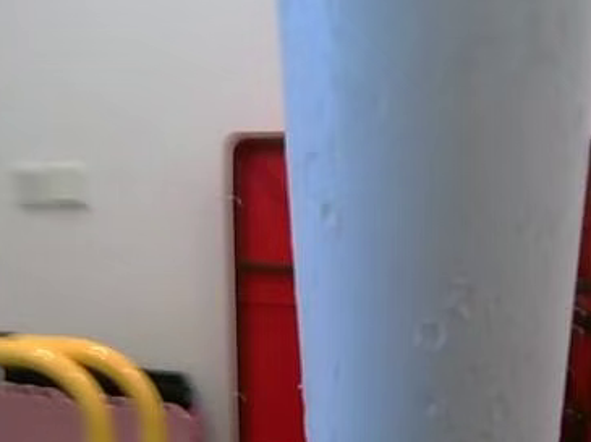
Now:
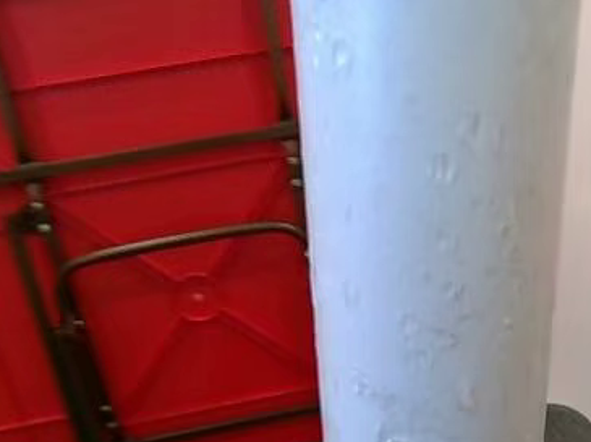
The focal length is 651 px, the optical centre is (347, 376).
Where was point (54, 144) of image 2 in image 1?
hidden
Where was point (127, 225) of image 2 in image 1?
hidden
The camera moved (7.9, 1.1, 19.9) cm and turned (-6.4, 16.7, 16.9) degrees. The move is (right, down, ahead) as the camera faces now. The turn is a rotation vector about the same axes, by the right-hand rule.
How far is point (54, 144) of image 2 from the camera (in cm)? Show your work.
In image 1: hidden, so can't triangulate
Depth by eye: about 83.4 cm
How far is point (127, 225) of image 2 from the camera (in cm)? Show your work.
In image 1: hidden, so can't triangulate
Depth by eye: about 87.6 cm
